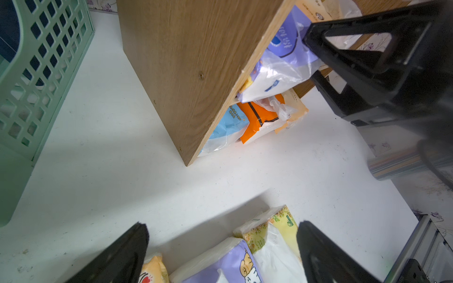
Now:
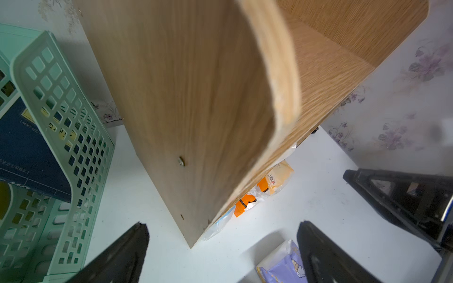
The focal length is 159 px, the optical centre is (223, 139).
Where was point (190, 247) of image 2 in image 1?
[186, 164]
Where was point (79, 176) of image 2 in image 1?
[36, 19]
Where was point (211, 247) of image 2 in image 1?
[211, 170]
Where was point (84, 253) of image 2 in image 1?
[40, 139]
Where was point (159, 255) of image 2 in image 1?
[146, 165]
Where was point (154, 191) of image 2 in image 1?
[145, 97]
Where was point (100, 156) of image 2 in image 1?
[73, 25]
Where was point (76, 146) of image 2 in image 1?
out of view
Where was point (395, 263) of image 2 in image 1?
[383, 218]
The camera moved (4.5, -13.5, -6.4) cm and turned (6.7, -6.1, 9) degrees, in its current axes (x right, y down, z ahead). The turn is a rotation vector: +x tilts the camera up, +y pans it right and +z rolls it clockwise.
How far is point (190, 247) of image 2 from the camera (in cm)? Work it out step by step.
Match in image 1: (186, 164)
Lens distortion: small, but non-square pixels can throw off triangulation
Estimated depth ≈ 33.4 cm
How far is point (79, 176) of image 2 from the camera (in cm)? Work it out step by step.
Match in image 1: (36, 19)
Lens distortion: small, but non-square pixels can throw off triangulation
Estimated depth ≈ 28.3 cm
